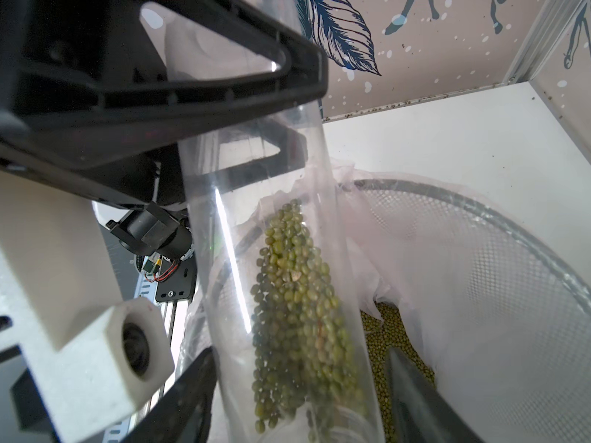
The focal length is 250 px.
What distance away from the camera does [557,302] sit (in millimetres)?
138

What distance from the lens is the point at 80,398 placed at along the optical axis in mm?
68

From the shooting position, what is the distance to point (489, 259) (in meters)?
0.169

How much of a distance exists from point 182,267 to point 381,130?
1.599ft

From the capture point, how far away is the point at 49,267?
0.253 ft

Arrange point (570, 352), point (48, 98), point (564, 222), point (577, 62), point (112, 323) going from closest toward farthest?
point (48, 98)
point (112, 323)
point (570, 352)
point (564, 222)
point (577, 62)

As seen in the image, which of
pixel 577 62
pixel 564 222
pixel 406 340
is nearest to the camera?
pixel 406 340

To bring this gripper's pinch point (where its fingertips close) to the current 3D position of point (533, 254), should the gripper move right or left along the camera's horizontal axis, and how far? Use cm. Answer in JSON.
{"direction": "right", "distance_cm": 13.7}

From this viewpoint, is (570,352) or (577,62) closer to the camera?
(570,352)

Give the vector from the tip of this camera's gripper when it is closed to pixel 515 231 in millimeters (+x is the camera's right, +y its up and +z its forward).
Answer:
(130, 44, 51)

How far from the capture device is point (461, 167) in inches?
18.32

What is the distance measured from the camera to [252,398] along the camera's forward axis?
0.086 metres

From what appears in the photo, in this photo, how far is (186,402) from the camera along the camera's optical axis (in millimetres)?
71

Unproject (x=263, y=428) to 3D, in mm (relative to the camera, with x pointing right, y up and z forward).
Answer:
(-11, -65, 84)

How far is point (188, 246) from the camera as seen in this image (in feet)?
1.599

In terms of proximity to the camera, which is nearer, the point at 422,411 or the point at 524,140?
the point at 422,411

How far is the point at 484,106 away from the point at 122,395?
68.6cm

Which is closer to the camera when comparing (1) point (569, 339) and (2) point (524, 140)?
(1) point (569, 339)

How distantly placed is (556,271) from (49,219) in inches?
9.23

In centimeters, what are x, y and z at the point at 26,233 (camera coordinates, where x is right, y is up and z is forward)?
(-8.0, -0.3, 7.5)

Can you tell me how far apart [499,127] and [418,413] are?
1.991 feet

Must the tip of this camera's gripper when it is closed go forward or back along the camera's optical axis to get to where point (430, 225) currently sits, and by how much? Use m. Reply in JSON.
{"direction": "forward", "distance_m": 0.092}

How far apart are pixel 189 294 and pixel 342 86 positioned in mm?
534

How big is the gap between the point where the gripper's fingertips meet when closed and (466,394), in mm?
241

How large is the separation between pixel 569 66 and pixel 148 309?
2.501ft

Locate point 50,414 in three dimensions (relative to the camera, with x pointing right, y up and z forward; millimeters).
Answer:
(-64, -47, 67)

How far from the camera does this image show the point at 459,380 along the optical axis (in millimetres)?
253
